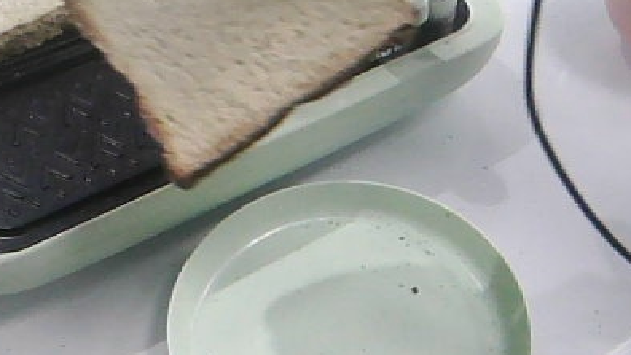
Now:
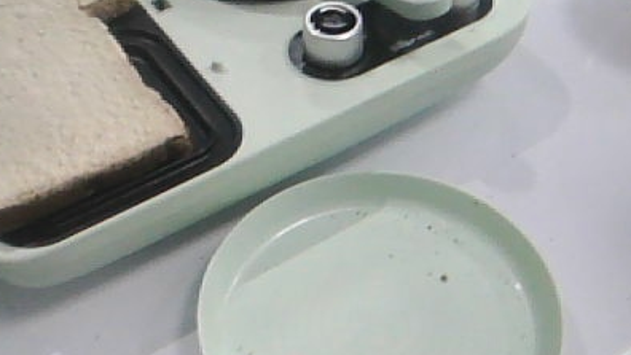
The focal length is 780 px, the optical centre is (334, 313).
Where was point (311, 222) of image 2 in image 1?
[284, 231]
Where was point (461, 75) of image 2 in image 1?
[435, 89]
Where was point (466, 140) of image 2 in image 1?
[439, 153]
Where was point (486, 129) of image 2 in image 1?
[459, 143]
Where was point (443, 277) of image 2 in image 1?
[415, 289]
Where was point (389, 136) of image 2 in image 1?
[363, 147]
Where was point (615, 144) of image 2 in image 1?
[586, 159]
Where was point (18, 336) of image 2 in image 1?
out of view
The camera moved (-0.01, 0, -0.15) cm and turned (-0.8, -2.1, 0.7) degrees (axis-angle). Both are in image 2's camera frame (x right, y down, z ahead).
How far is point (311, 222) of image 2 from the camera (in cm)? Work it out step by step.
Same point in image 1: (284, 231)
Lens distortion: small
Corrected for the turn = (284, 231) rotated by (0.8, 2.1, -0.7) degrees = (312, 221)
Shift in x = 312 - 311 = 1 px, too small to triangulate
Depth by eye ≈ 44.0 cm
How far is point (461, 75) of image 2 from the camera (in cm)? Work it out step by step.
Same point in image 1: (435, 89)
Lens distortion: small
Corrected for the turn = (435, 89) rotated by (0.8, 2.1, -0.7) degrees = (462, 75)
Shift in x = 462 - 461 = 1 px, too small to triangulate
Depth by eye ≈ 45.5 cm
